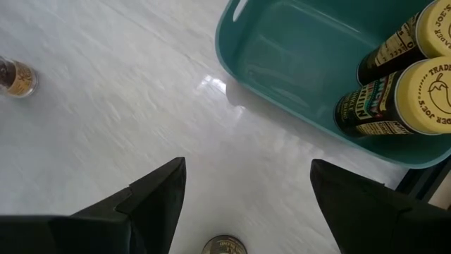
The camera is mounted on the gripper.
Q1. Of the tan-lidded jar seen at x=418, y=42 and the teal bin seen at x=294, y=43, which one is farther from the gripper's fingertips?
A1. the teal bin

Q2. Against the lid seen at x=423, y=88, is the teal bin seen at x=294, y=43 nearer to or farther from the camera? Reply closer or farther.
A2. farther

Q3. For the lid to end up at the teal bin seen at x=294, y=43, does it shift right or left?
A3. left

Q4. The tan-lidded jar stays where it is. Does the lid need to move up or down in the image to get there?
A4. up

